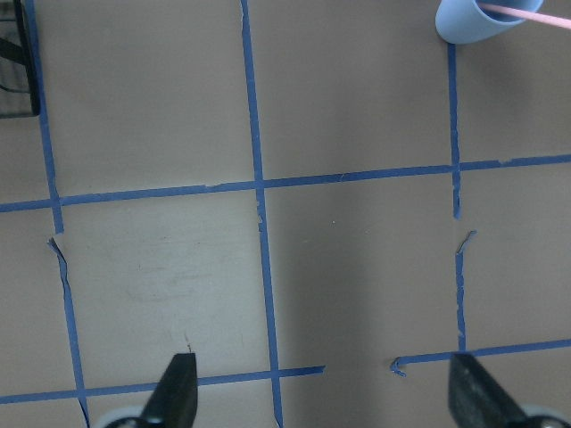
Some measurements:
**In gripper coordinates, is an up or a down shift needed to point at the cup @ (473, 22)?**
Up

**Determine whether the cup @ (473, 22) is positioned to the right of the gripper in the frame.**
Yes

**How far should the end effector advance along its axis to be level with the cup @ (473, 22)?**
Approx. 27.2 cm

